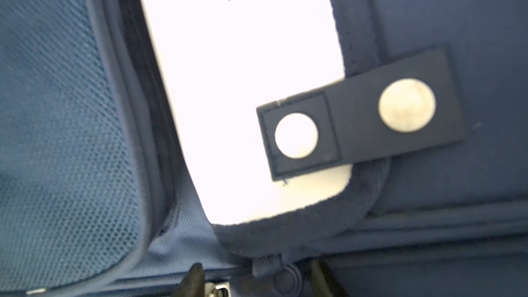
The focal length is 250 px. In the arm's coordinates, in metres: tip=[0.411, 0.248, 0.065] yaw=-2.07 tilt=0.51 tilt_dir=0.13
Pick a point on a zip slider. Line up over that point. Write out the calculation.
Zip slider: at (220, 294)
Spot straight below the gripper: (267, 274)
Error right in the image: about -0.008 m
Error up in the image: about 0.005 m (as if seen from straight overhead; perspective puts the point's pixel below the landing spot)
Image right, in the arm's axes = (cos(yaw), sin(yaw)) = (cos(-2.07), sin(-2.07)) = (-0.479, -0.878)
Image up, in the arm's axes = (-sin(yaw), cos(yaw)) = (0.878, -0.479)
Move = error right * image right + error up * image up = -0.008 * (-0.479, -0.878) + 0.005 * (0.878, -0.479) = (0.008, 0.005) m
New position = tip + move = (0.411, 0.248) + (0.008, 0.005) = (0.419, 0.253) m
Distance to move = sqrt(0.008^2 + 0.005^2) = 0.009 m
Lined up before moving (within 0.02 m)? 0.009 < 0.02, so yes
